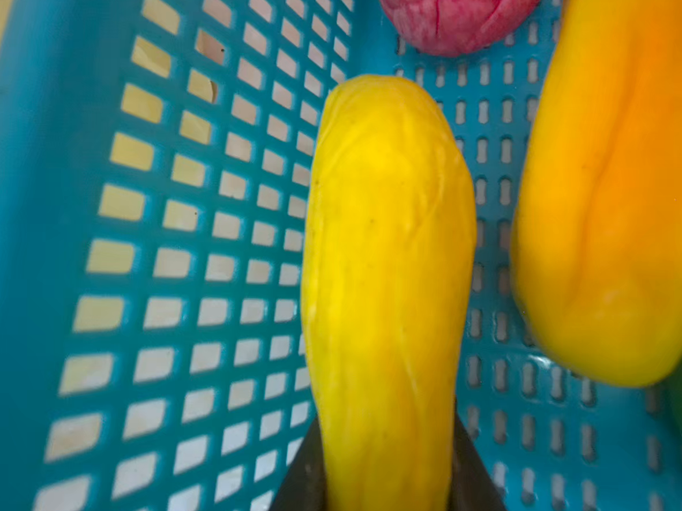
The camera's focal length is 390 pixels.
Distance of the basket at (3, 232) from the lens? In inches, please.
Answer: Around 2.9 inches
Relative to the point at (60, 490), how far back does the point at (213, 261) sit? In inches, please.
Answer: Around 0.9 inches
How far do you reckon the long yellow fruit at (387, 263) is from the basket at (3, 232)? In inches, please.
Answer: Around 2.6 inches
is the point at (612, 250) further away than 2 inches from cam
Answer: Yes
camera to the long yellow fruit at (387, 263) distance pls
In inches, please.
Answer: Around 2.8 inches
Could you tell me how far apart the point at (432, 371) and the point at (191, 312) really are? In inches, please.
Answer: Around 2.5 inches
